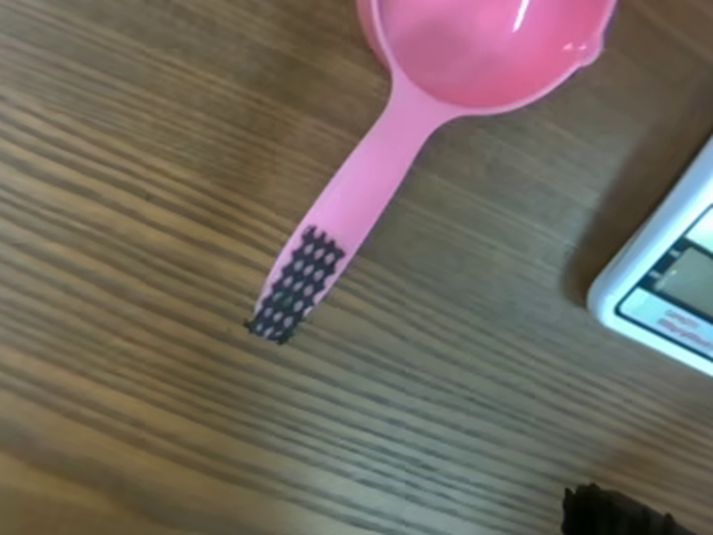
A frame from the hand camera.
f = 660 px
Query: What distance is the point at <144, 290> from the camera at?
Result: Around 9.1 inches.
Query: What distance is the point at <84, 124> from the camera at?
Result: Around 7.9 inches.
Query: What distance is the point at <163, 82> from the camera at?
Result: Around 8.0 inches.
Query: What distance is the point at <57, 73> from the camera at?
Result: Around 7.6 inches.
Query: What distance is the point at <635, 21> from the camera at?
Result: Around 9.4 inches.
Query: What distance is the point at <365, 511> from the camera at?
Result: Around 12.0 inches.
